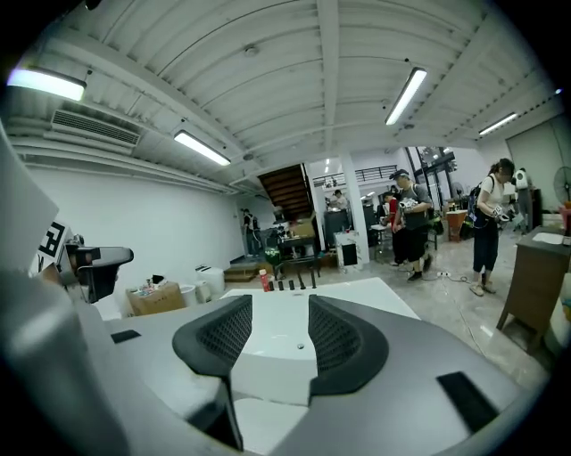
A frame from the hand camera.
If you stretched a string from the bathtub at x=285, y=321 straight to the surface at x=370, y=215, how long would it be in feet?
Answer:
I get 10.2 feet.
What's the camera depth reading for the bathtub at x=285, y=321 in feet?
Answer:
2.6 feet or so.
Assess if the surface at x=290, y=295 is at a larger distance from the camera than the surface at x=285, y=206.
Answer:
no
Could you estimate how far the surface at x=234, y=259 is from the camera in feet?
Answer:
13.2 feet or so.
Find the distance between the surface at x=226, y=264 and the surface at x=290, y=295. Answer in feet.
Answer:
Looks like 10.1 feet.
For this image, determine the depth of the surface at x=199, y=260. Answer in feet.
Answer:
The camera is 9.1 feet from the surface at x=199, y=260.
